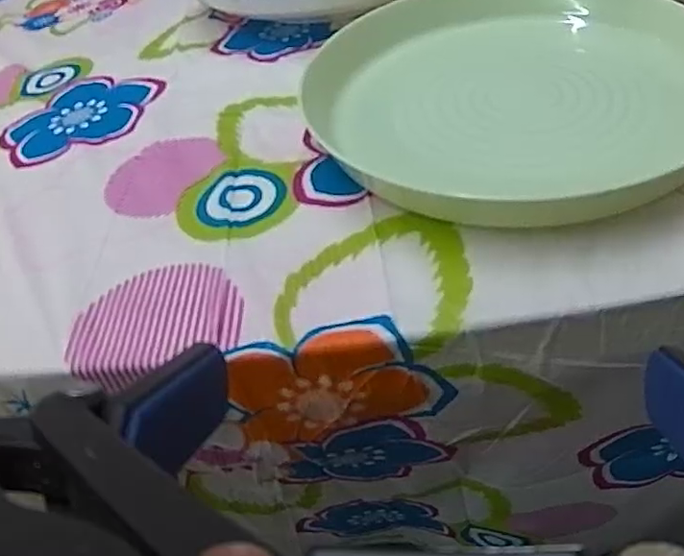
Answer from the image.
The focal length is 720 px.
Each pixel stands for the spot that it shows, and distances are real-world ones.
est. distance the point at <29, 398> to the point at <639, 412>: 207 millimeters.
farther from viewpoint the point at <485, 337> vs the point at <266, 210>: The point at <266, 210>.
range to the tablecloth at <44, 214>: 291 millimeters.
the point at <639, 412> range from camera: 228 millimeters.
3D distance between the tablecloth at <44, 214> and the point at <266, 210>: 104 millimeters.
